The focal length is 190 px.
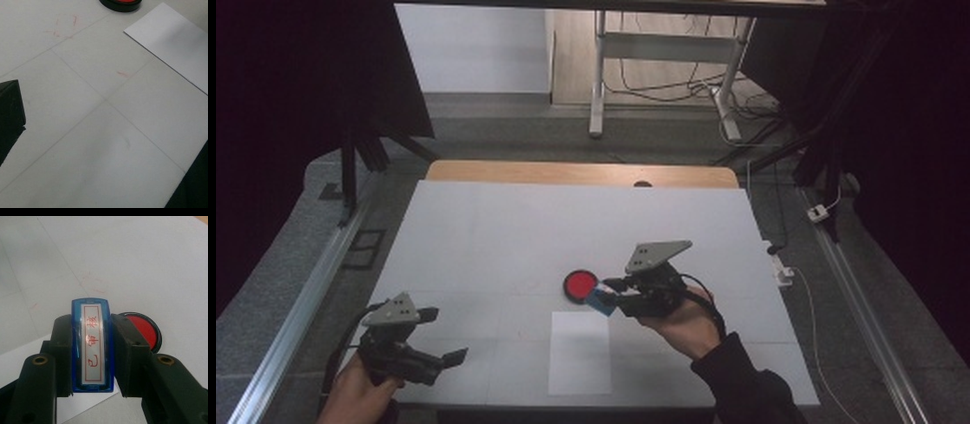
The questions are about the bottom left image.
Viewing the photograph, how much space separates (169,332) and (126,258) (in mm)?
155

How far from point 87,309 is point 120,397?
5.75 inches

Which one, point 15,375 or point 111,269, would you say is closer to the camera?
point 15,375

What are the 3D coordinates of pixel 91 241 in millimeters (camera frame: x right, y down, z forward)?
(-25, -152, 366)

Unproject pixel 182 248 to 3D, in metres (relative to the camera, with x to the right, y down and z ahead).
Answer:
(0.141, -0.131, 0.369)

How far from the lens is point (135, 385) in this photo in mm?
81

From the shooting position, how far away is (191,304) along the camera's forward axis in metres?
0.30

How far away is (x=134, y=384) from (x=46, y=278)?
26.6 cm

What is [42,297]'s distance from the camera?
28.1cm

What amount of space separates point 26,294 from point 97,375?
0.24 m

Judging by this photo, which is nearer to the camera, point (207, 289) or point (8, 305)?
point (8, 305)

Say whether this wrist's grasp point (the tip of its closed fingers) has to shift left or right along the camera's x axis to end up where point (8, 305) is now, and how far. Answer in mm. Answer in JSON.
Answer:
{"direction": "left", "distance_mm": 136}

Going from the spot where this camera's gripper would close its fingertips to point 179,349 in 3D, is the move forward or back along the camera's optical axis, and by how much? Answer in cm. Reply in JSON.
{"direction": "forward", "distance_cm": 14.1}

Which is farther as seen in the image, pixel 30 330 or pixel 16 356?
pixel 30 330

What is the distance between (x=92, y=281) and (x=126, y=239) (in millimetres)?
130

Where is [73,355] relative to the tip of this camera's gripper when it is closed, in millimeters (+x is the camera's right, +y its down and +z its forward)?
(-6, 11, -23)

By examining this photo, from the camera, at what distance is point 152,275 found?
32.5 centimetres

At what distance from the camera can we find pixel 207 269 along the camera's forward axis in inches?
13.49

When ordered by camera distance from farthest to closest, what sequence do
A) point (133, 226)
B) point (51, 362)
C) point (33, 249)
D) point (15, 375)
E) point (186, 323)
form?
point (133, 226), point (33, 249), point (186, 323), point (15, 375), point (51, 362)

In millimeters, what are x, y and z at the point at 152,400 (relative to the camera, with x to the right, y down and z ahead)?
(17, 30, 72)

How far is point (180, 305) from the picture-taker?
0.29m

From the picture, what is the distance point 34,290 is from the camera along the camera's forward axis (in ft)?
0.94

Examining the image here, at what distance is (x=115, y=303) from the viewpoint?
28.7 centimetres

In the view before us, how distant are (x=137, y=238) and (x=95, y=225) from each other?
0.309 ft

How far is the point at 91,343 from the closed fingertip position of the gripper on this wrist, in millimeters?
22

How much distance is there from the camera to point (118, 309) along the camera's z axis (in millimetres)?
281

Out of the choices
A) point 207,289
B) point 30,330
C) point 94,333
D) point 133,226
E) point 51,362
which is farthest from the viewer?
point 133,226
